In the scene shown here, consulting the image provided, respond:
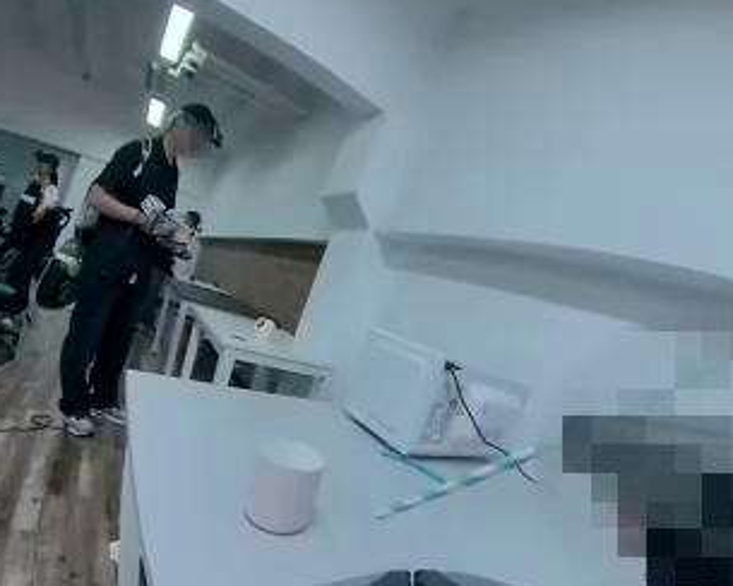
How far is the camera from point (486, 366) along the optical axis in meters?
1.323

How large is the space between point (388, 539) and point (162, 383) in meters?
0.568

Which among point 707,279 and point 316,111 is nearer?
point 707,279

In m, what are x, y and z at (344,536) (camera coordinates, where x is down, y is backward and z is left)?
(0.297, -0.381, 0.034)

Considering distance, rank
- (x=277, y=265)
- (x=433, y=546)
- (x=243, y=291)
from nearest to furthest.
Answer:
1. (x=433, y=546)
2. (x=277, y=265)
3. (x=243, y=291)

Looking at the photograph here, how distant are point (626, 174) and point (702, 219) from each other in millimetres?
310

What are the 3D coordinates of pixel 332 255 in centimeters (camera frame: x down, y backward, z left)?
(-22.0, -219.5, 19.7)

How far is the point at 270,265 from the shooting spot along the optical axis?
11.152 feet

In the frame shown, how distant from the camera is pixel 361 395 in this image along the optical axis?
0.907 meters

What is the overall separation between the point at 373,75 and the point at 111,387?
7.386ft

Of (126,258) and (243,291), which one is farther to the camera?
(243,291)

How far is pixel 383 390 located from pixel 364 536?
45.8 cm

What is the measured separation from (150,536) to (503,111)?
6.213ft

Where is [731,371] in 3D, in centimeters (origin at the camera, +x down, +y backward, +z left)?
(14.6, -70.5, -100.3)

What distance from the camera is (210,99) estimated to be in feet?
15.351

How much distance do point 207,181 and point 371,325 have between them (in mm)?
5156

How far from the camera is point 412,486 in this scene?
0.601 meters

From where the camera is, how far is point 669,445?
8.9 centimetres

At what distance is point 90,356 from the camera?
1.654 m

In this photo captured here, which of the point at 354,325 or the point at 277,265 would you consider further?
the point at 277,265

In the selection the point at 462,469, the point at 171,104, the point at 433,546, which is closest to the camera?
the point at 433,546

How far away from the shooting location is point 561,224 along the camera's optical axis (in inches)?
46.35

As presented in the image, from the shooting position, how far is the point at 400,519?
1.520 feet
